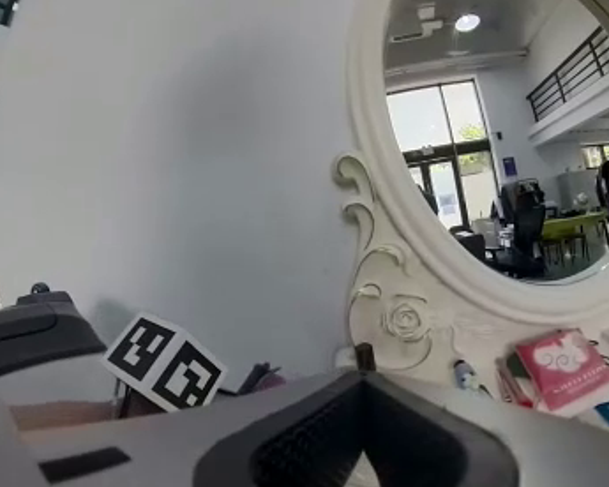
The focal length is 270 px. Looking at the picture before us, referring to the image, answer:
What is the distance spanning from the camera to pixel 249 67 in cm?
38.8

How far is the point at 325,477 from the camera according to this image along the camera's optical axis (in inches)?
2.99

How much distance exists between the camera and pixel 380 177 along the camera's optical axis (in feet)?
1.03

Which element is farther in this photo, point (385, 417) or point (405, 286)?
point (405, 286)

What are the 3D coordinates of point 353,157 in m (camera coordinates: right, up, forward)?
(0.059, 0.107, 0.318)

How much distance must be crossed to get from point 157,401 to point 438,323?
32.1cm

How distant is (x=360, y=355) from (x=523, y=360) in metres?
0.21

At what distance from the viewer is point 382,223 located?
1.064ft

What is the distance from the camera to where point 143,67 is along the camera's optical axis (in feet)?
1.51

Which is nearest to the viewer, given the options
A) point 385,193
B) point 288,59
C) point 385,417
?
point 385,417

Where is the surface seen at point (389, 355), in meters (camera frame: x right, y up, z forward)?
(0.111, -0.155, 0.335)

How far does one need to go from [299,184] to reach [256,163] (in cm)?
7.7

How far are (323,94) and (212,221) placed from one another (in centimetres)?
26.2

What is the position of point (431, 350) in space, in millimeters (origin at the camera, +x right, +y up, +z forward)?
(167, -147, 318)

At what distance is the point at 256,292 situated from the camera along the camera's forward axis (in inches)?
16.98

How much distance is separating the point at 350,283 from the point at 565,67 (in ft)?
17.86

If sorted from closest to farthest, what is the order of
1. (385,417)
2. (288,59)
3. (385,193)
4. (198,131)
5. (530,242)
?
(385,417) → (385,193) → (288,59) → (198,131) → (530,242)

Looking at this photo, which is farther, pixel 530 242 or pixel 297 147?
pixel 530 242

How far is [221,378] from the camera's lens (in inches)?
9.38

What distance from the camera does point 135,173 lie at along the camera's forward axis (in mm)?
489

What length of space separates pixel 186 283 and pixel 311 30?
0.46 metres

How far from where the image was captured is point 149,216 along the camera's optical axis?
1.596 ft
